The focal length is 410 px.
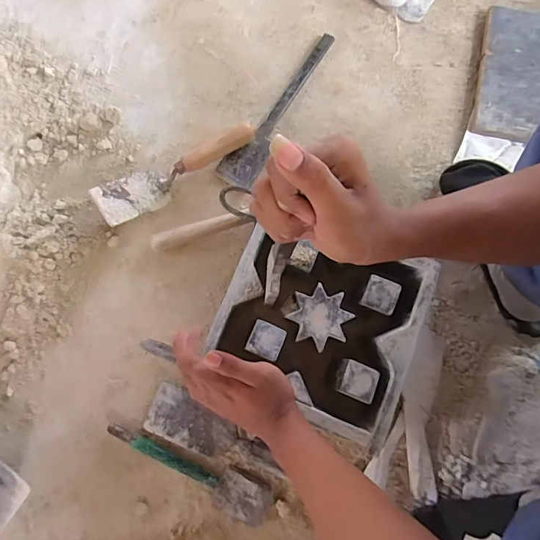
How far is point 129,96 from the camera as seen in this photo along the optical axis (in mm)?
694

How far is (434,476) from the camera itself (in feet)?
1.957

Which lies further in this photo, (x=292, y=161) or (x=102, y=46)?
(x=102, y=46)

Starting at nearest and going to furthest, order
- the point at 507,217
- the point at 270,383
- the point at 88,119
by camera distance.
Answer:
the point at 507,217 → the point at 270,383 → the point at 88,119

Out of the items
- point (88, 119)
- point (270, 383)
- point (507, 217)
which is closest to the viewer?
point (507, 217)

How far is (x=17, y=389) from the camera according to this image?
0.611 m

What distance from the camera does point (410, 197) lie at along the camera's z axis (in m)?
0.665

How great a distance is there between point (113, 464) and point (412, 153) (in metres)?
0.657

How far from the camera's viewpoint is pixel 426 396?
607 mm

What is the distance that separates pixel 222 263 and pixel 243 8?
0.477 m

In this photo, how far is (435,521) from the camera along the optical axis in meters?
0.560

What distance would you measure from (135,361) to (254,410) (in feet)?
0.874

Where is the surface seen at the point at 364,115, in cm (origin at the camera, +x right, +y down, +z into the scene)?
(15.9, -26.1, 68.2)

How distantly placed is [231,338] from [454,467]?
36.0 cm

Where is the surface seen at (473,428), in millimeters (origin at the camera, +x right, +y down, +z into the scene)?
(284, 219, 600)

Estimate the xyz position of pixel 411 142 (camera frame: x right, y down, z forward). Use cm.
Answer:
(23.6, -21.5, 68.2)

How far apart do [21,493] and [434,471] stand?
550mm

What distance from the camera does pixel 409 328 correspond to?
1.619 ft

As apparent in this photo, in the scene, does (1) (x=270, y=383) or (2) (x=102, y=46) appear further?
(2) (x=102, y=46)

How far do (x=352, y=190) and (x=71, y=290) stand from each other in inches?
20.63

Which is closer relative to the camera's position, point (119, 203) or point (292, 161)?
point (292, 161)

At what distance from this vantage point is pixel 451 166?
0.646 m

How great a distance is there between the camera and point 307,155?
0.788 ft
